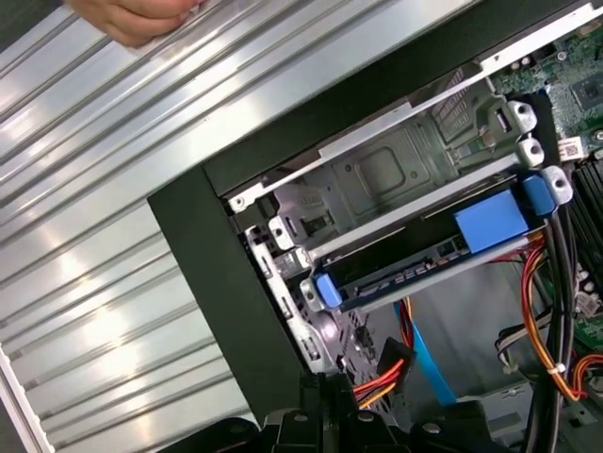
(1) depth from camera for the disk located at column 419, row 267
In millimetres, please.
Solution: 184 millimetres from the camera.
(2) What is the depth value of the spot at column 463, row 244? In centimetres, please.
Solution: Somewhere near 17.6 centimetres.
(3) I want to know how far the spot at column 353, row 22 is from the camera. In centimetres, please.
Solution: Somewhere near 32.1 centimetres.
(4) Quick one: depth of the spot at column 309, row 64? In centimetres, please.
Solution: Roughly 33.3 centimetres from the viewpoint.
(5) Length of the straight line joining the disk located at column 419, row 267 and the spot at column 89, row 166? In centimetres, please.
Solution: Straight line: 35.9 centimetres.
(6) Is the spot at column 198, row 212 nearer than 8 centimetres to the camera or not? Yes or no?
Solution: No
